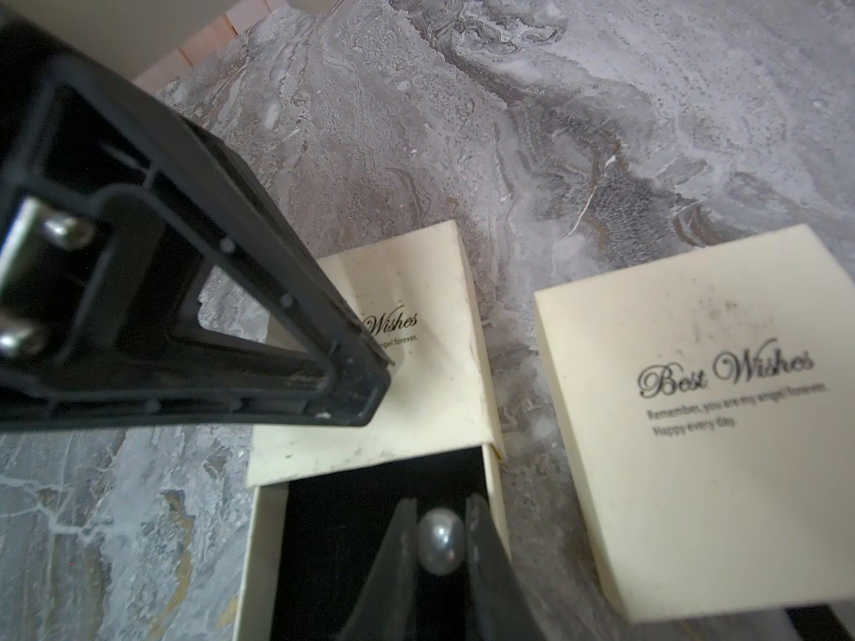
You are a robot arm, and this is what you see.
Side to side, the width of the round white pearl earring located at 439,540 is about 0.010 meters.
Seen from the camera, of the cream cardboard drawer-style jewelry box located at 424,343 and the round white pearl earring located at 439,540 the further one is the cream cardboard drawer-style jewelry box.
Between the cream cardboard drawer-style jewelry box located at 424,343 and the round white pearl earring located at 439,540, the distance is 0.054 meters.
